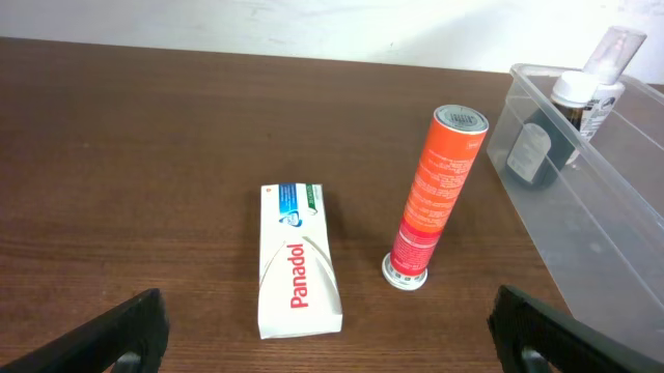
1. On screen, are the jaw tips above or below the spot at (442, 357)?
The jaw tips appear above the spot at (442, 357) in the image.
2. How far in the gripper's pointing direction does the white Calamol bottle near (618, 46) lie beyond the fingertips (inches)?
Roughly 10.1 in ahead of the tips.
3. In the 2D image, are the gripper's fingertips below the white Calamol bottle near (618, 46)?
Yes.
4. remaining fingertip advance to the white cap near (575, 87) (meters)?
0.263 m or so.
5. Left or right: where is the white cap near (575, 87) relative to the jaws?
Pretty sure it's right.
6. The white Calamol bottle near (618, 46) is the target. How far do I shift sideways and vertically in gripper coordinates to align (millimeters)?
Shift 258 mm right and 54 mm up.
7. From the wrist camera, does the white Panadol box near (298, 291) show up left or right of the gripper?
Left, no doubt.
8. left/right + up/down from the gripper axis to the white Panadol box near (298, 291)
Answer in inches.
Go 0.8 in left and 3.1 in down.
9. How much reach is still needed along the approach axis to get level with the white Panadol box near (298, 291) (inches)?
Around 3.5 in to go.
